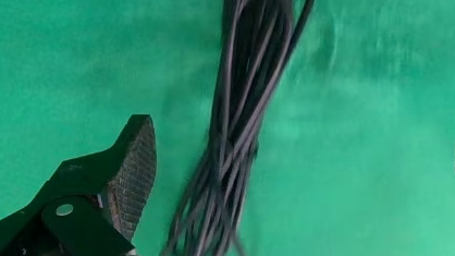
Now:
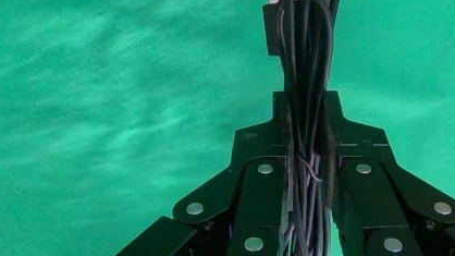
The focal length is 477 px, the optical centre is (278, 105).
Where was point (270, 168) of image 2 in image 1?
on the gripper
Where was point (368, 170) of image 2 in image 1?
on the gripper
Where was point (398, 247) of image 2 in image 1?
on the gripper
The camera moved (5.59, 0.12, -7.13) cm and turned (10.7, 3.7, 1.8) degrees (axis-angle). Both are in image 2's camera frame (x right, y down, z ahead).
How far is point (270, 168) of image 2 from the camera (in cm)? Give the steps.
Same point in image 1: it moves with the camera, so can't triangulate
Depth by eye ≈ 11.4 cm
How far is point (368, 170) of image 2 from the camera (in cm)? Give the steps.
Same point in image 1: it moves with the camera, so can't triangulate
Depth by eye ≈ 11.3 cm
